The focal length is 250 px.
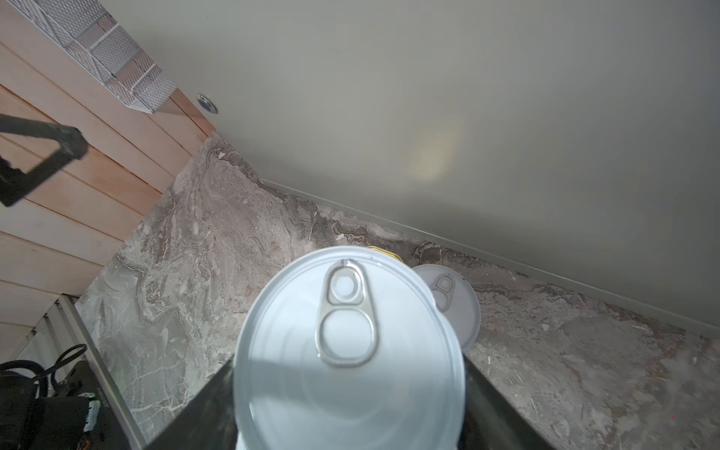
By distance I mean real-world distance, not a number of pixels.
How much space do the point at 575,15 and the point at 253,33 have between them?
175 mm

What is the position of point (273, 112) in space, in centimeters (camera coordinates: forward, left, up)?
(24.6, 6.8, 9.9)

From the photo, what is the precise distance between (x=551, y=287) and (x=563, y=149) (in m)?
0.174

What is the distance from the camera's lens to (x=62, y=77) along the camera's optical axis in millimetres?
467

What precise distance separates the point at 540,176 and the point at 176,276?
518 millimetres

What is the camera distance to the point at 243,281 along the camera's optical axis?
383 mm

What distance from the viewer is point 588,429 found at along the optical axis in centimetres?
19.5

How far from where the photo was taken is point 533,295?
0.809ft

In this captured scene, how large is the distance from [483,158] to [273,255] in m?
0.312

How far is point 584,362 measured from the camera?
0.213m

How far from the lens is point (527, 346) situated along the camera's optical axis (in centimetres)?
23.1

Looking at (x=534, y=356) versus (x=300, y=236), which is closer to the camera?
(x=534, y=356)

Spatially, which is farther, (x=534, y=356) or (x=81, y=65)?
(x=81, y=65)

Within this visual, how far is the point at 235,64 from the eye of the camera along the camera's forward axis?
21.3 cm

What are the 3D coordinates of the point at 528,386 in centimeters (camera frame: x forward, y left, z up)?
(21.8, -16.2, -13.5)

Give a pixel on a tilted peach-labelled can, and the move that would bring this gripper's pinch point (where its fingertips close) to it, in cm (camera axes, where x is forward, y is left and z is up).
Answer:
(351, 338), offset (-1.2, -0.4, 1.4)

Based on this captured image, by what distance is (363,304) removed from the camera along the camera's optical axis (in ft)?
0.277

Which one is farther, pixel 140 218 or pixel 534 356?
pixel 140 218
